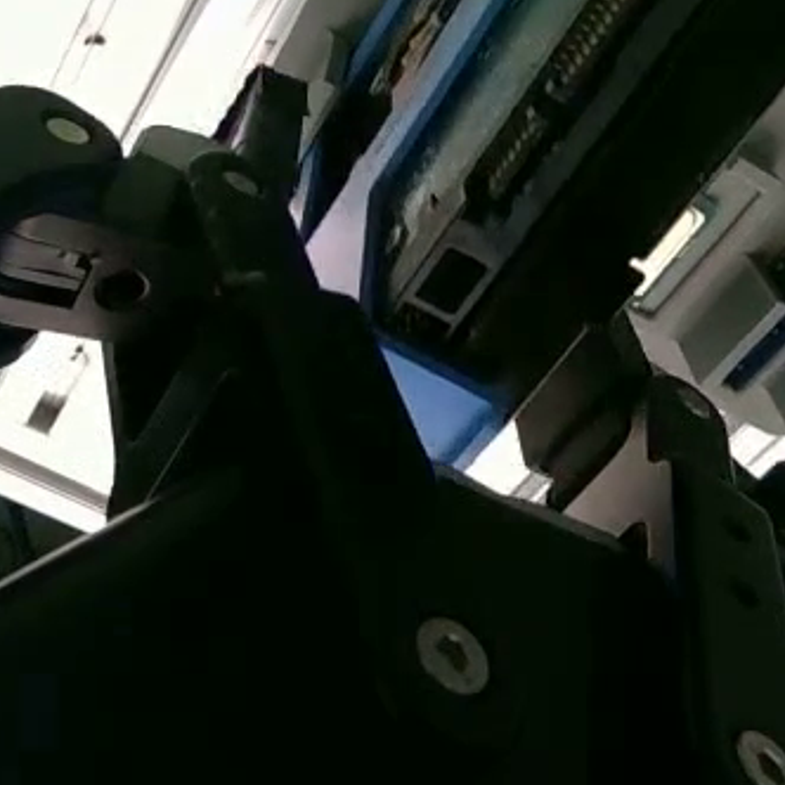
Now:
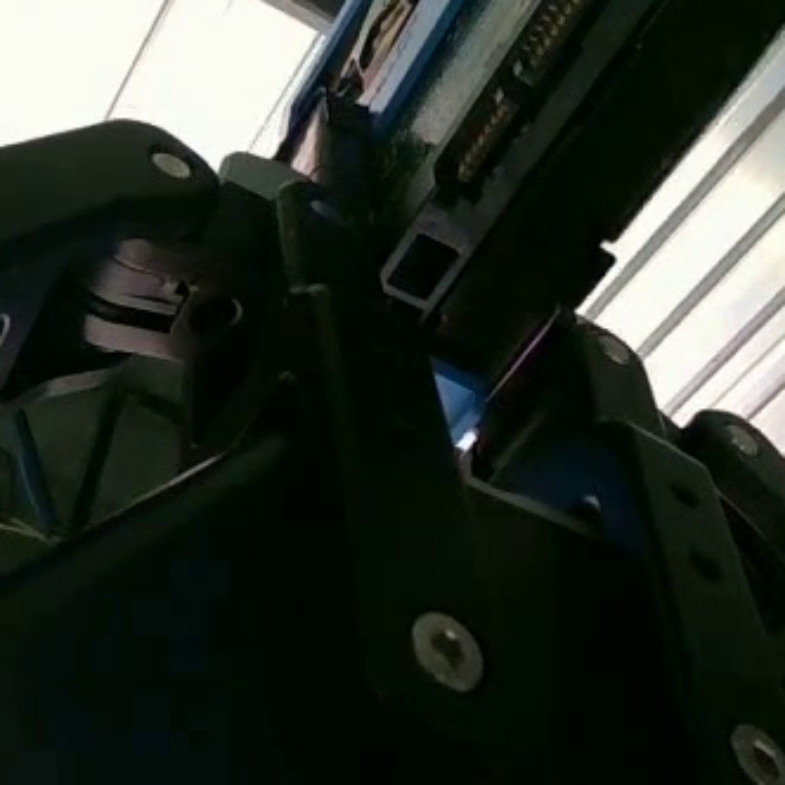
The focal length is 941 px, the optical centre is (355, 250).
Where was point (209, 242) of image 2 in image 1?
on the gripper
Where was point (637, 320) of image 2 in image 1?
hidden
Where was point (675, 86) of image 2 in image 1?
moved
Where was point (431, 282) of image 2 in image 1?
moved
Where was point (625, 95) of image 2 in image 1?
moved
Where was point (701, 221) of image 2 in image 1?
out of view
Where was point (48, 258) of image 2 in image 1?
on the gripper
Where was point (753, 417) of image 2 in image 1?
out of view
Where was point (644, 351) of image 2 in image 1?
hidden
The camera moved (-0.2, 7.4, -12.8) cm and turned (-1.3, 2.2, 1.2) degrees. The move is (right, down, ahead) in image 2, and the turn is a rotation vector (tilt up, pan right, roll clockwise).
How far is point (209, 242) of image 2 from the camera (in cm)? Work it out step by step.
Match in image 1: it moves with the camera, so can't triangulate
Depth ≈ 11.3 cm
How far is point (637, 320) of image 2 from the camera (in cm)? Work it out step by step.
Match in image 1: hidden, so can't triangulate
Depth ≈ 49.1 cm
